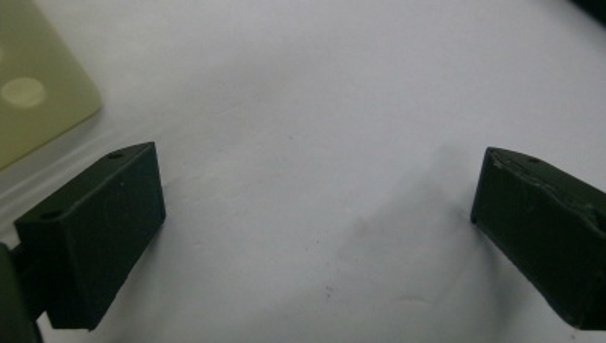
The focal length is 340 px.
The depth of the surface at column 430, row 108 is twelve centimetres.
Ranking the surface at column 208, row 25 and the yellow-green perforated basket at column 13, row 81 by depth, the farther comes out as the surface at column 208, row 25.
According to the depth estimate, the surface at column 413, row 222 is ten centimetres from the camera.
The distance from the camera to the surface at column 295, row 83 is twelve centimetres.
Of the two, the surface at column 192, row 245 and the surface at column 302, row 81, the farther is the surface at column 302, row 81.
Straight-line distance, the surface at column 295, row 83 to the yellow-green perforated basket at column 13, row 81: eight centimetres.
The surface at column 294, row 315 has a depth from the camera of nine centimetres.
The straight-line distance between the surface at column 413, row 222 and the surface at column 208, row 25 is ten centimetres.
